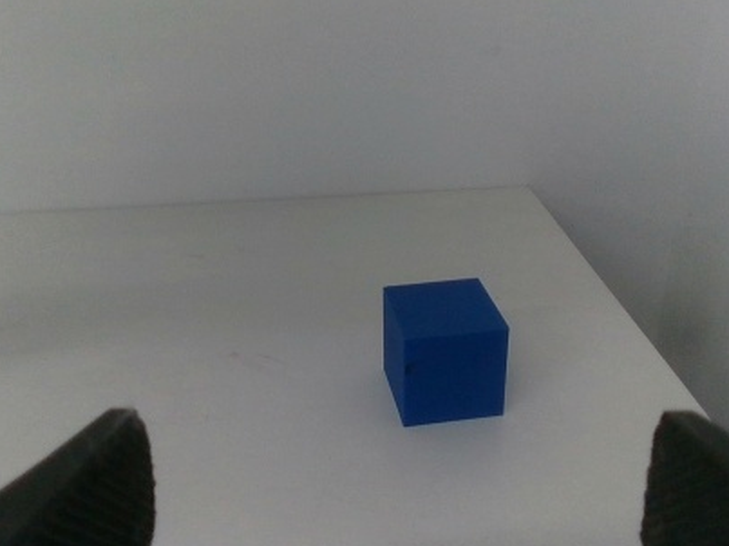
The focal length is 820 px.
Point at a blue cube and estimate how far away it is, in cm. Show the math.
Pixel: (445, 328)
Edges: (439, 283), (452, 420)
Size in the image = √((452 − 439)² + (420 − 283)²) = 138 px
Actual size ≈ 6.8 cm
Depth = focal length × actual size ÷ size in the image = 820 × 6.8 ÷ 138 = 40.4 cm
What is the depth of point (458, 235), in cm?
60.2
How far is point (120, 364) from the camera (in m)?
0.452
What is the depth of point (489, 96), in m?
0.646
